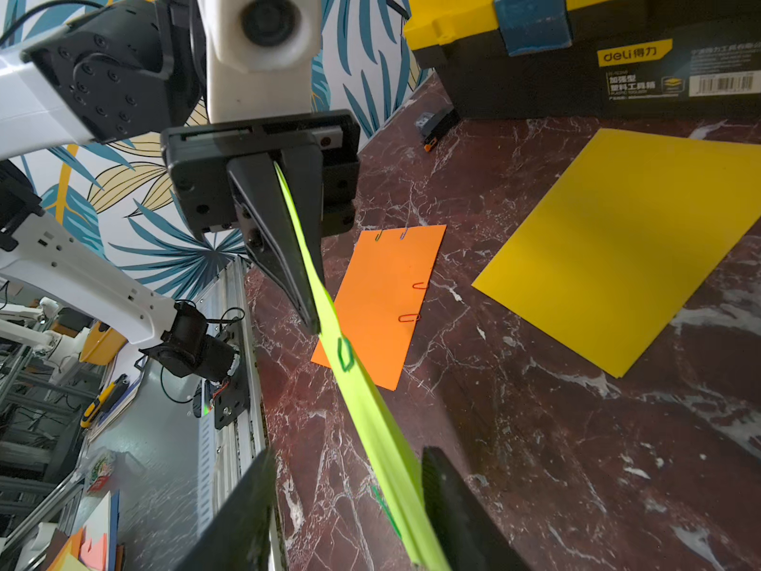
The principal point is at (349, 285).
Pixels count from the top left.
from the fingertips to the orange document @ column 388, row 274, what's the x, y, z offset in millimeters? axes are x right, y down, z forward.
[57, -59, 349]
